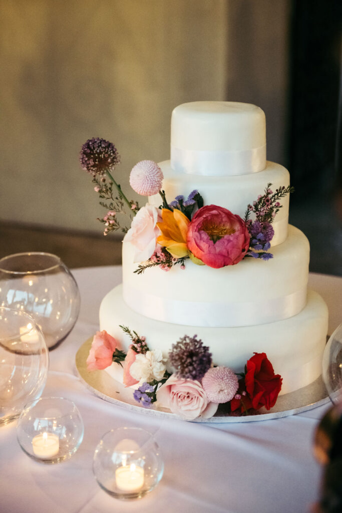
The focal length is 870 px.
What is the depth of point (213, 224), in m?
1.28
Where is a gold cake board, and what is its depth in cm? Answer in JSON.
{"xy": [128, 403], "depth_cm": 134.8}
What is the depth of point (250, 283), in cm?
135.2
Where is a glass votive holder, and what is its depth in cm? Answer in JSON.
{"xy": [127, 463], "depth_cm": 110.8}
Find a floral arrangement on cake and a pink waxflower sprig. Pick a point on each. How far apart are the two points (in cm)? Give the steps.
Floral arrangement on cake: at (178, 217), depth: about 130.6 cm
Pink waxflower sprig: at (264, 221), depth: about 133.7 cm
Gap across the image: about 13.2 cm
Depth gap = 133.7 - 130.6 = 3.1 cm
Distance = sqrt(gap across the image^2 + depth gap^2) = sqrt(13.2^2 + 3.1^2) = 13.6 cm
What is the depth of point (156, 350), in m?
1.33
